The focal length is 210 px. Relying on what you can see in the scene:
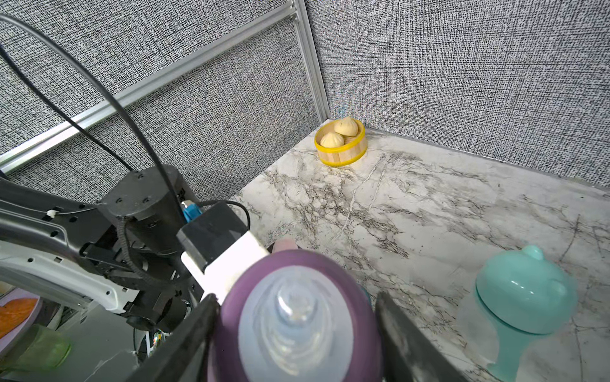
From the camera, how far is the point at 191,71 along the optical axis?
63.2 centimetres

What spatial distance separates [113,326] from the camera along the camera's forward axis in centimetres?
56.1

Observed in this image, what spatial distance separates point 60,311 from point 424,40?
4.140 ft

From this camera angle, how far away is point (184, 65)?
60.2cm

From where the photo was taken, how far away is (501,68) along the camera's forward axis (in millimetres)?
424

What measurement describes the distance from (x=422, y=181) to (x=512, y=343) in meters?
0.374

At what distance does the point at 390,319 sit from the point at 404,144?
67.3cm

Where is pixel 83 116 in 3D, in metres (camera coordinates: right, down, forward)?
(-0.508, -0.151, 0.506)

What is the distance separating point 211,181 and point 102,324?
0.466 metres

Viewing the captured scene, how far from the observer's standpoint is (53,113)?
491 millimetres

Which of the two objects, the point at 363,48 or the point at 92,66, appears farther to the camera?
the point at 363,48

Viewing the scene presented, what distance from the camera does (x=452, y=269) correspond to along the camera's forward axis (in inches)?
15.41

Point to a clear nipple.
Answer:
(296,317)

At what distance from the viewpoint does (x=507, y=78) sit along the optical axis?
0.424 m

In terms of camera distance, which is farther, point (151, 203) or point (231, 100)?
point (231, 100)

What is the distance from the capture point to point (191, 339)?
0.237 ft

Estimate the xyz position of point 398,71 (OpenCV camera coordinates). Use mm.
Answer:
(286, -299, 602)

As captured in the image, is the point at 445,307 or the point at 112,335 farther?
the point at 112,335
